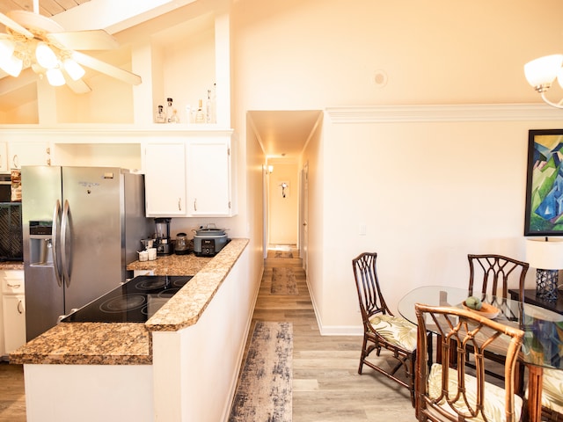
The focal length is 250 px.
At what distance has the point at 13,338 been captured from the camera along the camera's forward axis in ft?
7.61

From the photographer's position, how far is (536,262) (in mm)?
2379

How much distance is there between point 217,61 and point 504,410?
11.0 ft

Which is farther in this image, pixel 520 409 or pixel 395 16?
pixel 395 16

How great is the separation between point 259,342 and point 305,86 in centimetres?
287

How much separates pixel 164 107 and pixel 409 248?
10.5ft

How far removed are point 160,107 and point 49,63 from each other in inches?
48.8

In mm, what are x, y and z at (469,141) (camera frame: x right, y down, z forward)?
(2071, -761, 2766)

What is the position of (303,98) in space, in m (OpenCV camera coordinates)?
(0.24, -1.26, 2.82)

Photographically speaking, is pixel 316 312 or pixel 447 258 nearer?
pixel 447 258

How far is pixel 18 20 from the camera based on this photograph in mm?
1285

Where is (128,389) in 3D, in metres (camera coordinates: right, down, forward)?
(-0.66, 0.77, 1.08)

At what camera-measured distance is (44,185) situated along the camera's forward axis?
2.13m

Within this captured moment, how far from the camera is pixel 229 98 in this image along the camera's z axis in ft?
8.52

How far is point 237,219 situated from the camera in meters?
2.96

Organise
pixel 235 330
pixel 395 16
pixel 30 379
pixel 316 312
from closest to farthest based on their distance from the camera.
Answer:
pixel 30 379 → pixel 235 330 → pixel 395 16 → pixel 316 312

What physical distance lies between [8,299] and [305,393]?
2794mm

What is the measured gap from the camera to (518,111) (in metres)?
2.70

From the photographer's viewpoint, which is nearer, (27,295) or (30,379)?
(30,379)

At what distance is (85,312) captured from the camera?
1.52 m

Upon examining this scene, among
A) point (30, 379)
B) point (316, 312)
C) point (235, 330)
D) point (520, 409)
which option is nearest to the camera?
point (30, 379)

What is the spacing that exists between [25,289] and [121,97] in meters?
2.16

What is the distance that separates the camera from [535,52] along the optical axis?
273 cm
